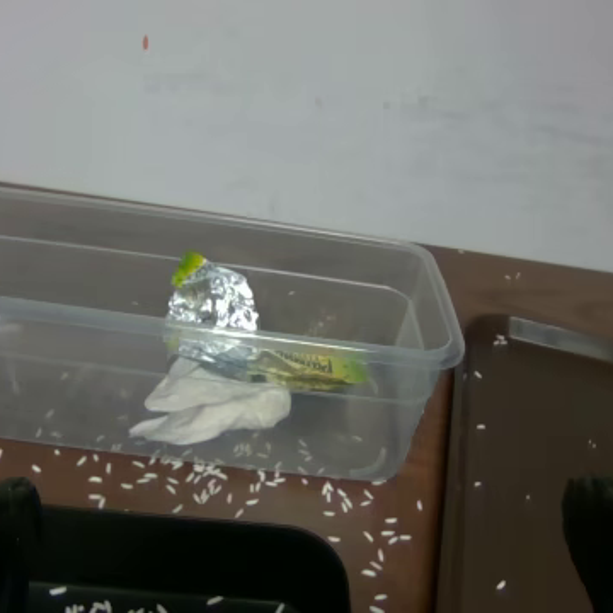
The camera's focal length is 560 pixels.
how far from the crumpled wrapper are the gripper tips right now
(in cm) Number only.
28.3
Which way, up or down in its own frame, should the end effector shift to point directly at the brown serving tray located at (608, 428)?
down
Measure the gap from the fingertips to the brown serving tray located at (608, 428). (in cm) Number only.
36.1
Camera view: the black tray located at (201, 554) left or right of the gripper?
left
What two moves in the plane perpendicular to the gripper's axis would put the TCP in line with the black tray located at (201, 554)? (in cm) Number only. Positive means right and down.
(-4.3, 12.3)
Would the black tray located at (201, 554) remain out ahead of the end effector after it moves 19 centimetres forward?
no
